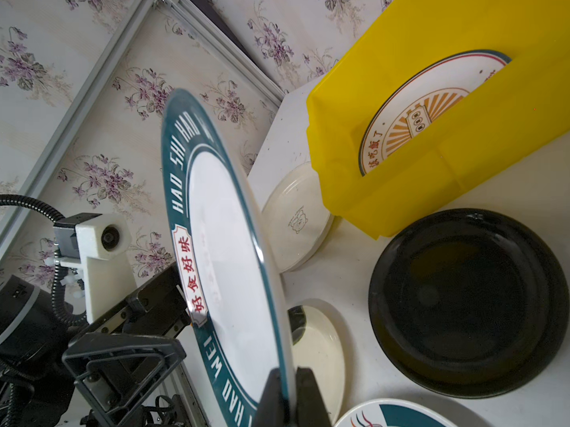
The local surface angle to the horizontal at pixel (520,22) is 2 deg.
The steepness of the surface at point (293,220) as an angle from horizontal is 3 deg.
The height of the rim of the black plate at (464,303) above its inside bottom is 1.5 centimeters.
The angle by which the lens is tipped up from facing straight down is 60 deg.
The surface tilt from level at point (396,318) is 31 deg.
